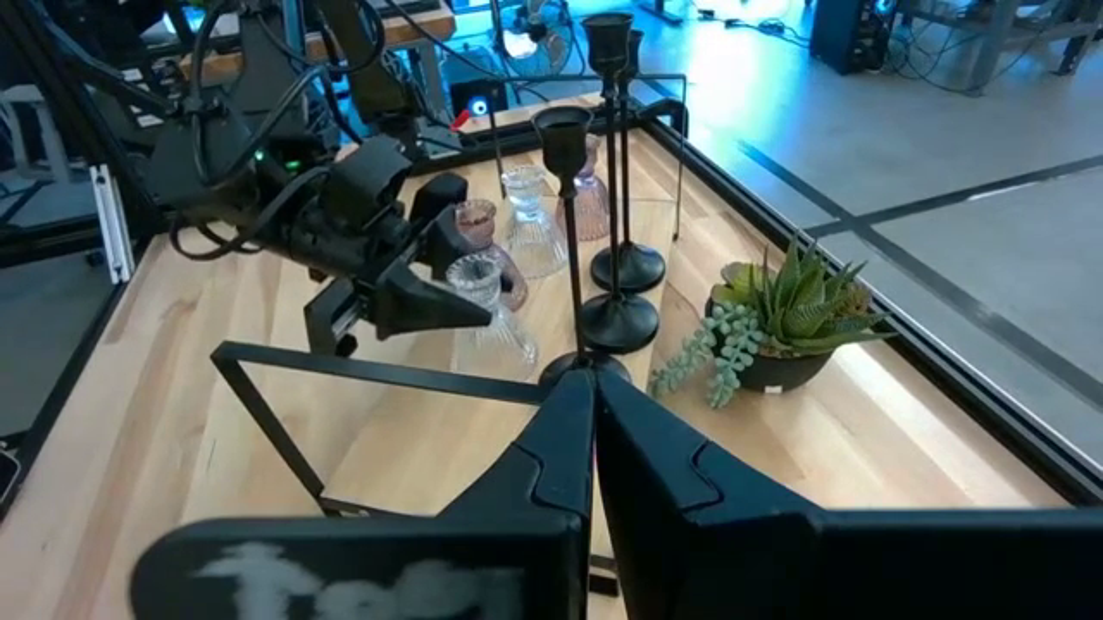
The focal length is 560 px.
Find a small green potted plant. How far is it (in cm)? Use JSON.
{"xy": [786, 312], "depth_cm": 39.3}
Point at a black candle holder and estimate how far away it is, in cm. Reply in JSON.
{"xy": [560, 123], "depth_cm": 36.9}
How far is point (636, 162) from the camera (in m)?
0.794
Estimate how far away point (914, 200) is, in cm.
214.6
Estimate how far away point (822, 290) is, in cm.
37.7
